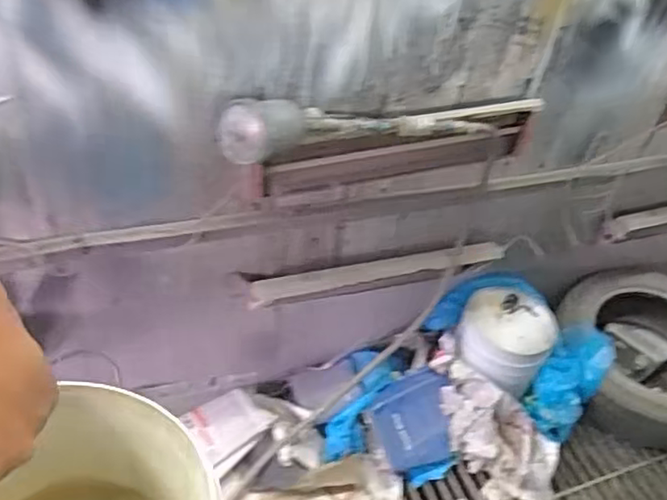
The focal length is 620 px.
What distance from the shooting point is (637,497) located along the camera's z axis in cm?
165.5

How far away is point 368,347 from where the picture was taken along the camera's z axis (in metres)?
1.670

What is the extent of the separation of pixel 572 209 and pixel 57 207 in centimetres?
119.9

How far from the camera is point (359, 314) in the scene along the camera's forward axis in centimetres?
157.2

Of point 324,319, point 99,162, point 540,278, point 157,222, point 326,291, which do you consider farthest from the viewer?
point 540,278

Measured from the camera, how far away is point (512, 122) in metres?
1.278

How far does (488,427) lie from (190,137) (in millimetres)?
1041

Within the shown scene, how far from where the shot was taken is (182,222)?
3.968 feet

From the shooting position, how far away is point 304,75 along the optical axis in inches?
43.11

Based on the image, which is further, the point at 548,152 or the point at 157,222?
the point at 548,152

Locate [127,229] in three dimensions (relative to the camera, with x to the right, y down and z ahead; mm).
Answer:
(-385, -38, 1166)

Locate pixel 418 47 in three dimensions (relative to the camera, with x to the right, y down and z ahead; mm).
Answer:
(159, -379, 1149)

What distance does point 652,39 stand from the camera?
1327 mm

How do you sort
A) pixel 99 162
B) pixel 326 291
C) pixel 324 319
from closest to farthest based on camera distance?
pixel 99 162 < pixel 326 291 < pixel 324 319

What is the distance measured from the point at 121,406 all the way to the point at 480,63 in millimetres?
954

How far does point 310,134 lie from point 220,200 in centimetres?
24.0

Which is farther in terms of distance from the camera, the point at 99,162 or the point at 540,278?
the point at 540,278

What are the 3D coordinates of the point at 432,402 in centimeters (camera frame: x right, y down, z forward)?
(25.6, 39.4, 158.2)

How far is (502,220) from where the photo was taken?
156.8 cm

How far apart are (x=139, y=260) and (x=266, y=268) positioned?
0.892 feet

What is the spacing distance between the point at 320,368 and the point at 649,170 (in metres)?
1.029

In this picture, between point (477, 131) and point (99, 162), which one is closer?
point (99, 162)

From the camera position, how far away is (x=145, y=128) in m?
1.051
